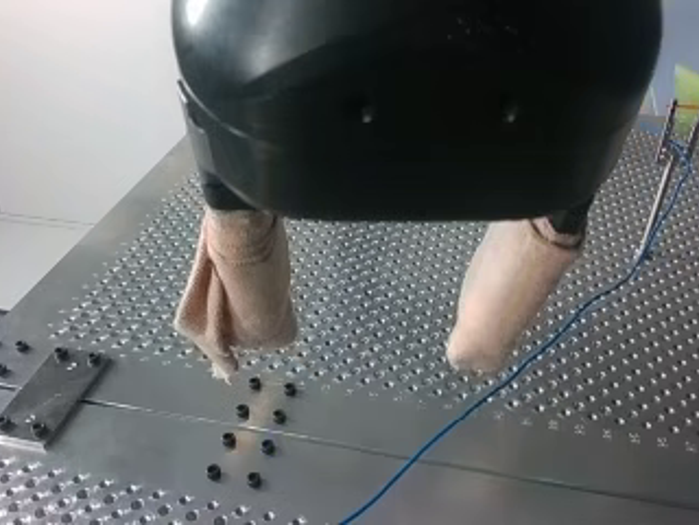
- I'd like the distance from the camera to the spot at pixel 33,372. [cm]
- 55.9 cm
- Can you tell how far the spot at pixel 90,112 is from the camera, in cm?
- 174.4 cm
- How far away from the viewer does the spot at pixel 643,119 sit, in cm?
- 99.4 cm
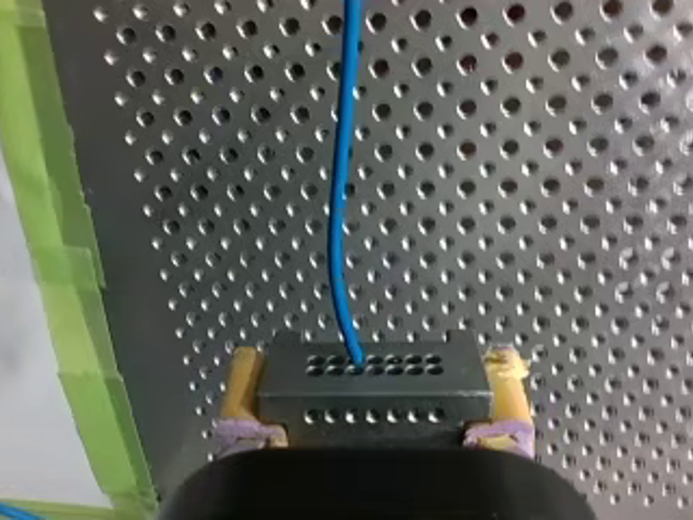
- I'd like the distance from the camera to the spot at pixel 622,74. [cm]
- 28.3 cm
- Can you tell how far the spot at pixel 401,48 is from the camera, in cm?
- 29.8 cm
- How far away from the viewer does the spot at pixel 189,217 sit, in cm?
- 35.4 cm
